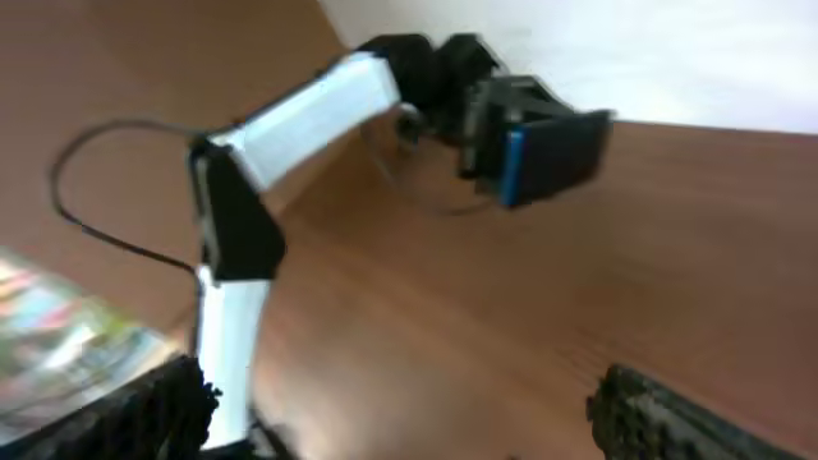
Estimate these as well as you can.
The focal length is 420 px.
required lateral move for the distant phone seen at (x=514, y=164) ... right
